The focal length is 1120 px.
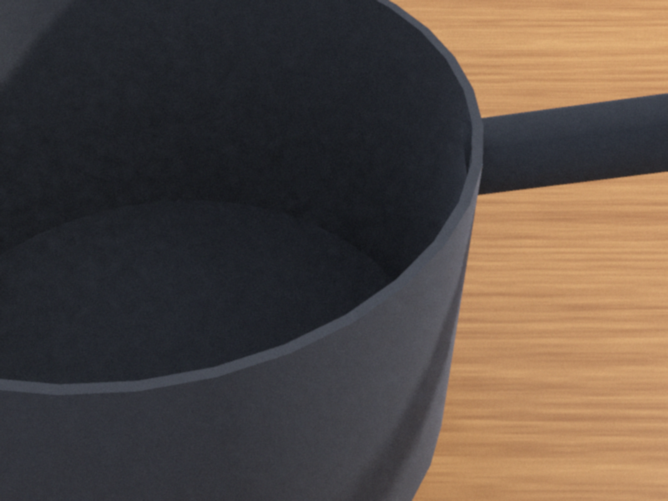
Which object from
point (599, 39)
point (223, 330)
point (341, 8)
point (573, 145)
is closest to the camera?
point (573, 145)

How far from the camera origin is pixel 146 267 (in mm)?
431

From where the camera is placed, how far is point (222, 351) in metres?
0.400

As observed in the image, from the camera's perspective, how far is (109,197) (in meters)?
0.451

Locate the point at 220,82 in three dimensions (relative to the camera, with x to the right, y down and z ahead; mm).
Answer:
(-43, -63, 420)

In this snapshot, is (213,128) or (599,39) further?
(599,39)

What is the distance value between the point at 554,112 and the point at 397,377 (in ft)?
0.287

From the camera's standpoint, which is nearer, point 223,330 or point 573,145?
point 573,145

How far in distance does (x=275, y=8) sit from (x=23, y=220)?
132mm

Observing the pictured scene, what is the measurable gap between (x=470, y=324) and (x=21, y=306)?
0.167m

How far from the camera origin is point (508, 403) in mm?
388

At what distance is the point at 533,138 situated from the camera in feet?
1.014

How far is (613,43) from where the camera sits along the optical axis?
0.554 m

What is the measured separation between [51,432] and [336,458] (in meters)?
0.078

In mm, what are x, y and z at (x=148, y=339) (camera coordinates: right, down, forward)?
(-67, 32, 403)

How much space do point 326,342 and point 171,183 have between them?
0.694 feet

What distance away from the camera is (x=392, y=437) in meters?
0.311

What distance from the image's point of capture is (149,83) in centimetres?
42.1

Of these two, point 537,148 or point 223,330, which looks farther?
point 223,330

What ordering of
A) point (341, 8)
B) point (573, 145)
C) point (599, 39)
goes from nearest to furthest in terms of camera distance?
1. point (573, 145)
2. point (341, 8)
3. point (599, 39)

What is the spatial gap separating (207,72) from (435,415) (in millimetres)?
159

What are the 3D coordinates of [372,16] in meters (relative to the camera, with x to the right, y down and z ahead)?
(0.013, -0.077, 0.368)

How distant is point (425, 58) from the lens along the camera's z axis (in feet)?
1.152
